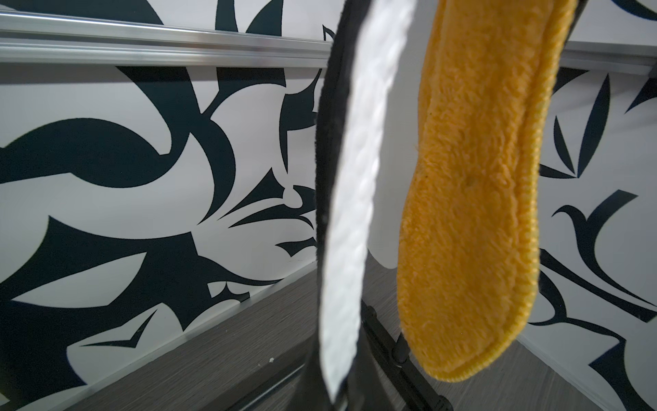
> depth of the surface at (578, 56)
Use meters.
0.320
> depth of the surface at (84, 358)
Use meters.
0.318
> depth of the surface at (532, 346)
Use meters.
0.481
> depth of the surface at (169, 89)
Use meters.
0.256
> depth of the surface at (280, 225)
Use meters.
0.454
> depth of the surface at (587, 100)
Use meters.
0.342
